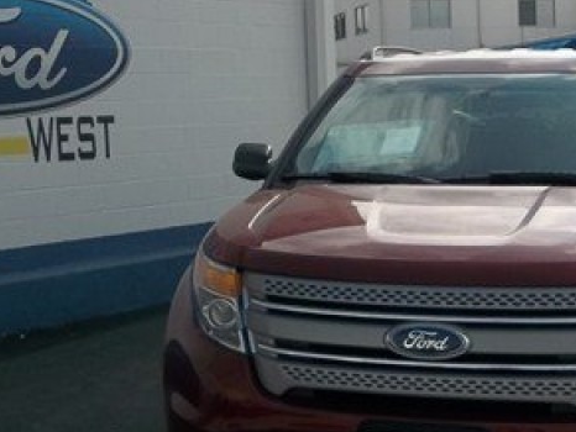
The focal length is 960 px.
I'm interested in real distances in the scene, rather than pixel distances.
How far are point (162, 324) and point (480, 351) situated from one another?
419 cm

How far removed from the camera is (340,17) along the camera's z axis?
141ft

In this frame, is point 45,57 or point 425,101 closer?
point 425,101

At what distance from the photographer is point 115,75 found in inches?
276

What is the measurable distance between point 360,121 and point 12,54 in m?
3.21

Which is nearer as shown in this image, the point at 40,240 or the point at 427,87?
the point at 427,87

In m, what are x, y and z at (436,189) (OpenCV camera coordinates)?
(0.52, -0.09, 3.37)

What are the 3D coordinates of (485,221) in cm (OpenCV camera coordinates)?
(60, 2, 292)

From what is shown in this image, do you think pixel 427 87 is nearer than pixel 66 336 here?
Yes

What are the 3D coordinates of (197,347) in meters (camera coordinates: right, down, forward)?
(-0.27, 0.39, 2.91)

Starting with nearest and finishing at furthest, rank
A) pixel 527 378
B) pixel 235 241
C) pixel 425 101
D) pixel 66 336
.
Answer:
1. pixel 527 378
2. pixel 235 241
3. pixel 425 101
4. pixel 66 336

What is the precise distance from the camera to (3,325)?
6284 millimetres

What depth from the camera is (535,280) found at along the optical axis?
2.56m

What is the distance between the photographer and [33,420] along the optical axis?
469 cm

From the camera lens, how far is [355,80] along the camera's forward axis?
4308 millimetres

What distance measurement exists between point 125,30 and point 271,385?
4.82 m

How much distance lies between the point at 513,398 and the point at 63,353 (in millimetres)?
3872

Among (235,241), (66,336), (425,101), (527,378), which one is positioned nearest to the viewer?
(527,378)

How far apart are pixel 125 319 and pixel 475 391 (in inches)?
177

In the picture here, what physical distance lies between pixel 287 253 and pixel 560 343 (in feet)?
2.66

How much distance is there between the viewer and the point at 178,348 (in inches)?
117

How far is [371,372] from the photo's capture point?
2635 mm

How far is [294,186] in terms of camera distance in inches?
144
